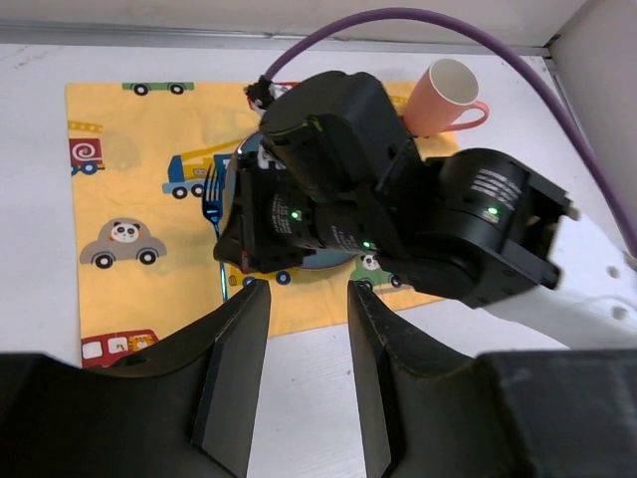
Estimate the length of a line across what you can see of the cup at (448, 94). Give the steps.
True span ≈ 10.2 cm
Opposite edges: (407, 103), (478, 89)
Span in the image = √((478 − 407)² + (103 − 89)²) = 72 px
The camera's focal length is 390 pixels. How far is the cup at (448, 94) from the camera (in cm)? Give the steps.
Depth = focal length × true span / span in the image = 390 × 10.2 / 72 = 55.2 cm
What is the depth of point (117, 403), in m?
0.046
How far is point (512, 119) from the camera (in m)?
0.703
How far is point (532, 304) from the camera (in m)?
0.214
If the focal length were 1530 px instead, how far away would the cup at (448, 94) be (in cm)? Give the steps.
Depth = focal length × true span / span in the image = 1530 × 10.2 / 72 = 216.7 cm
